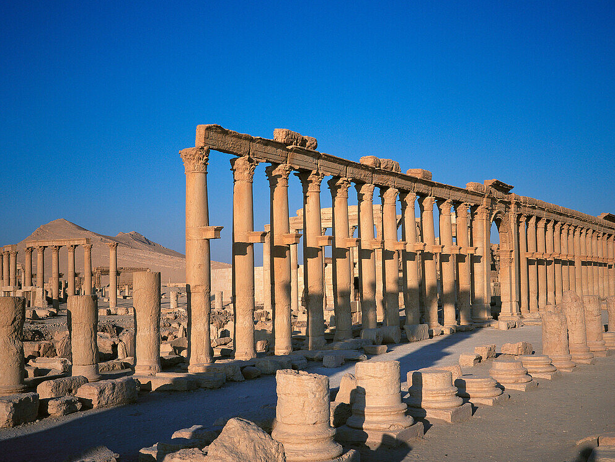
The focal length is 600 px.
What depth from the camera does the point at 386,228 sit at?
25.0 m

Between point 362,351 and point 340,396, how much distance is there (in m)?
9.78

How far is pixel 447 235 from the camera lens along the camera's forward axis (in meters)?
29.5

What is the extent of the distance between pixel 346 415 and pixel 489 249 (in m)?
23.8

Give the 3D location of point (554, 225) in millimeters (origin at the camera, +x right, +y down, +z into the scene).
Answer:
(17303, -413, 41646)

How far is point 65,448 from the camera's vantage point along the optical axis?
9.66m

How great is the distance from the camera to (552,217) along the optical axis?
4050 cm

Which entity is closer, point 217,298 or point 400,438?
point 400,438

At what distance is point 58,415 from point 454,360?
457 inches

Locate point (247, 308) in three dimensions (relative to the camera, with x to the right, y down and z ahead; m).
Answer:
(-1.77, 2.26, 17.52)

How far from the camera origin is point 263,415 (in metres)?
9.63

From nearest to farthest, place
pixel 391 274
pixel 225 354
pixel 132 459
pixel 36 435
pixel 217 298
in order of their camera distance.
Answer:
pixel 132 459 → pixel 36 435 → pixel 225 354 → pixel 391 274 → pixel 217 298

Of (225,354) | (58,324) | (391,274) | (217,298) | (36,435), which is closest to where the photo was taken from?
(36,435)

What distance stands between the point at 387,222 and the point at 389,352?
250 inches

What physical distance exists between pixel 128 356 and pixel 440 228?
54.6 ft

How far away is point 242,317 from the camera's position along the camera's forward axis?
17585mm

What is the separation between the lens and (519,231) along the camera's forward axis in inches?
1424

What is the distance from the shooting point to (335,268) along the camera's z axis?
875 inches

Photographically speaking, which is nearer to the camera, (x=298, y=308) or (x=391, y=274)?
(x=391, y=274)

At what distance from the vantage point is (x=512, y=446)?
366 inches

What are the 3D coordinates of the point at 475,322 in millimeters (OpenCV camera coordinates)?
(8547, 4660, 30346)

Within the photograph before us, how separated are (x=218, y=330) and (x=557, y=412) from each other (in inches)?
657
